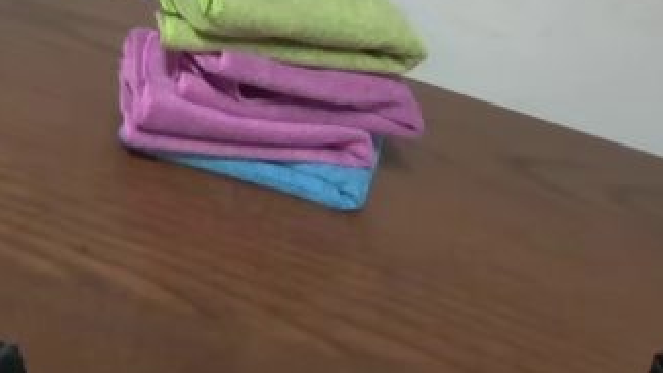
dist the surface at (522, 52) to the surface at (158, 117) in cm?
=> 39.0cm.
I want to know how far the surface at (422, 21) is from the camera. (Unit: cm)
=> 61.8cm.
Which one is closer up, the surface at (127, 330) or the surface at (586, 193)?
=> The surface at (127, 330).
